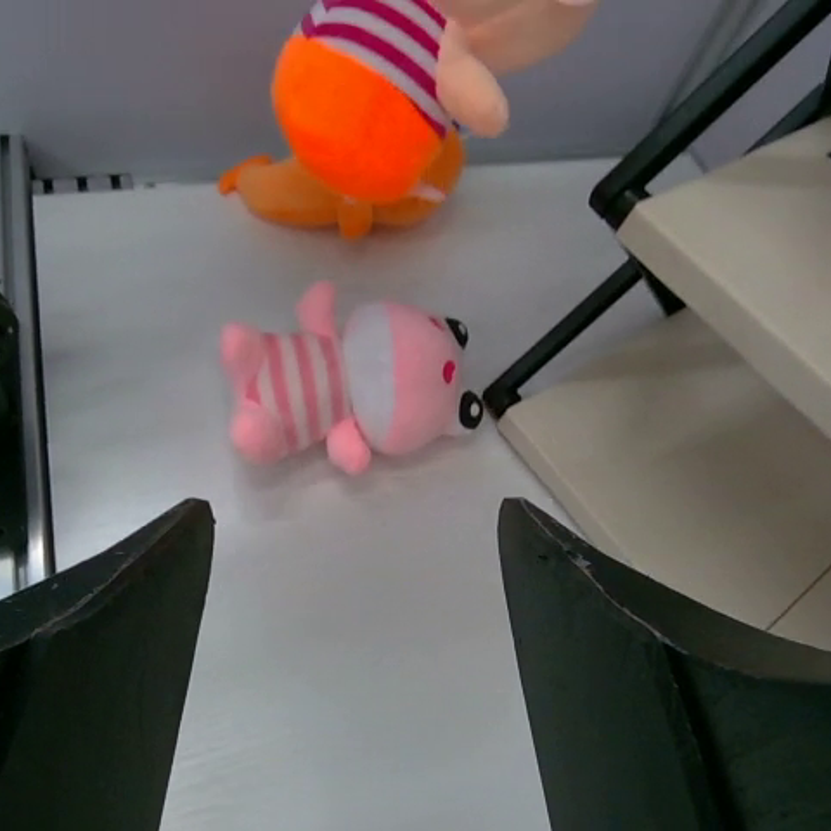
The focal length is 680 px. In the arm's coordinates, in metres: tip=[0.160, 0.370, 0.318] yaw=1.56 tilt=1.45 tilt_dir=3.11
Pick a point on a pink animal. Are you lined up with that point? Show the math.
Pink animal: pixel (345, 373)
Where the gripper would land, going straight down: (271, 730)
Error right in the picture: about 0.029 m
Error up in the picture: about 0.215 m
Picture right, in the arm's axes = (cos(yaw), sin(yaw)) = (cos(1.56), sin(1.56)) = (0.011, 1.000)
Picture up, in the arm's axes = (-sin(yaw), cos(yaw)) = (-1.000, 0.011)
Move = error right * picture right + error up * picture up = 0.029 * (0.011, 1.000) + 0.215 * (-1.000, 0.011) = (-0.215, 0.031) m
New position = tip + move = (0.160, 0.370) + (-0.215, 0.031) = (-0.055, 0.401) m
Length of the move = sqrt((-0.215)^2 + 0.031^2) = 0.217 m
Lined up (within 0.02 m)? 0.217 >= 0.02, so no
